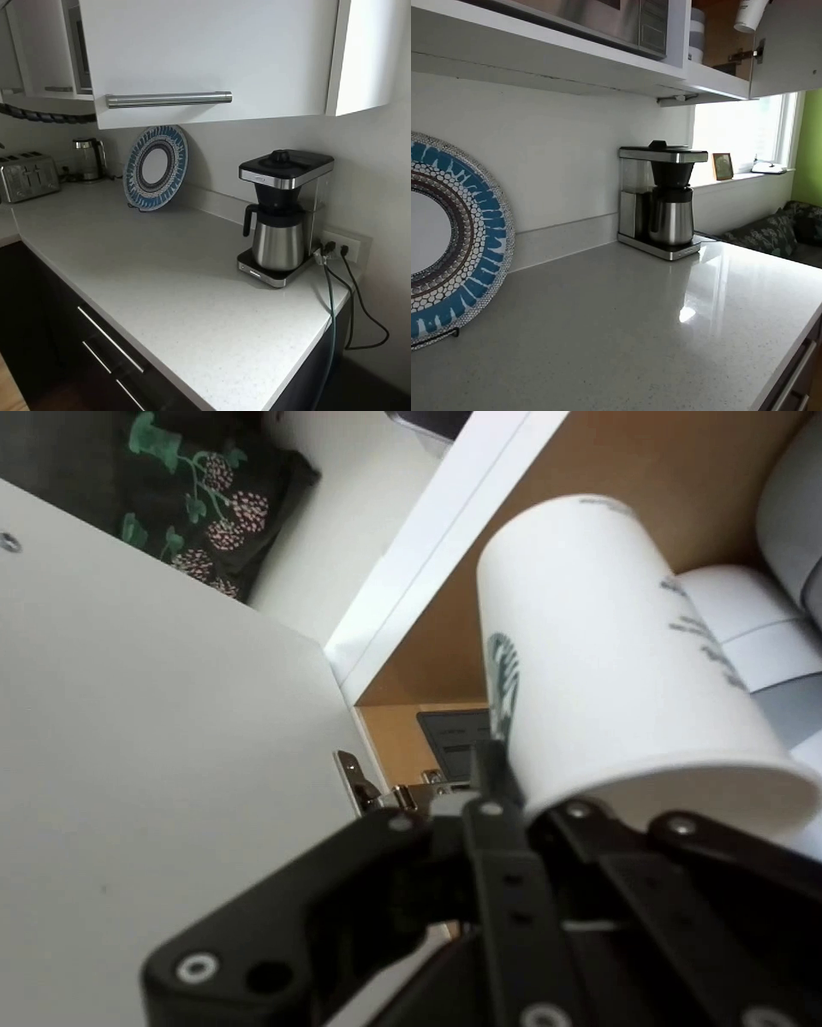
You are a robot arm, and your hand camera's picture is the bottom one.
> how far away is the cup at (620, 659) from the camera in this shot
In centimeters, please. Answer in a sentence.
From the lens, the cup at (620, 659) is about 14.2 centimeters away.
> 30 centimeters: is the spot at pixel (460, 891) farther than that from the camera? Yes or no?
no
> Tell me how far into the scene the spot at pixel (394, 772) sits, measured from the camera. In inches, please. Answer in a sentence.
The camera sees the spot at pixel (394, 772) at a depth of 14.9 inches.
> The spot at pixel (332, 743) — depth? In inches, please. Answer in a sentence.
From where the picture was taken, the spot at pixel (332, 743) is about 13.7 inches away.
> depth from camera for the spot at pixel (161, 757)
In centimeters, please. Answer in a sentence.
The distance between the lens and the spot at pixel (161, 757) is 22.8 centimeters.
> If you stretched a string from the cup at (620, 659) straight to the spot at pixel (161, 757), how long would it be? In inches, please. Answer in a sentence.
distance from the cup at (620, 659) to the spot at pixel (161, 757) is roughly 6.5 inches
